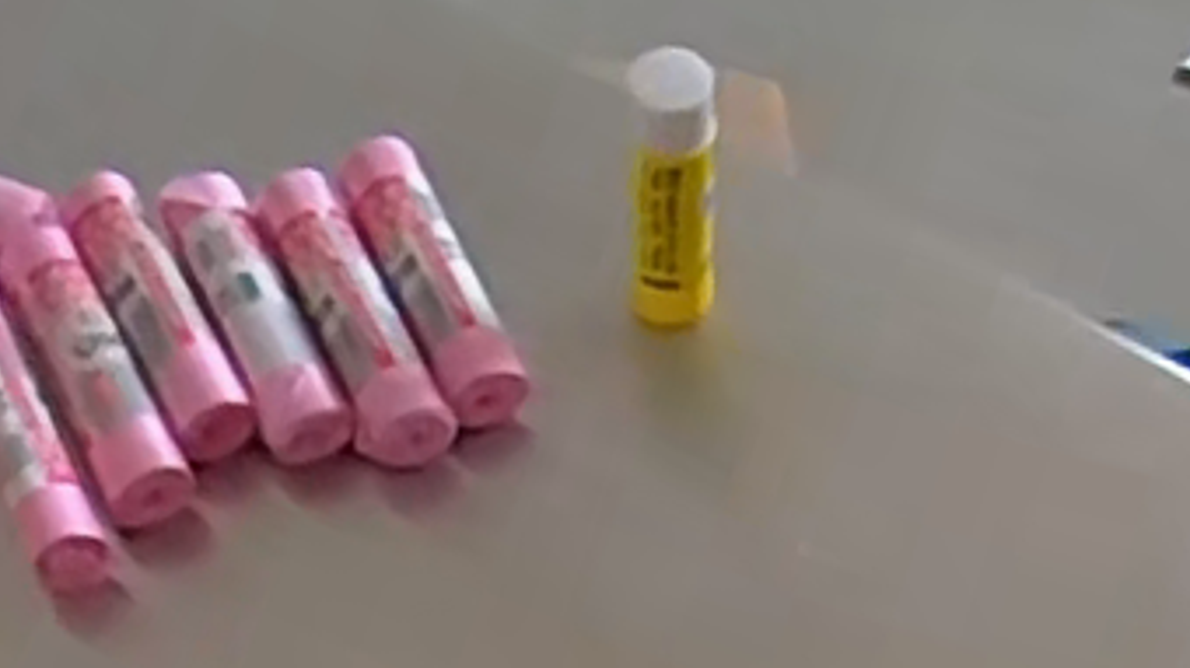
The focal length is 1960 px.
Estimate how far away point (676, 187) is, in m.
0.656
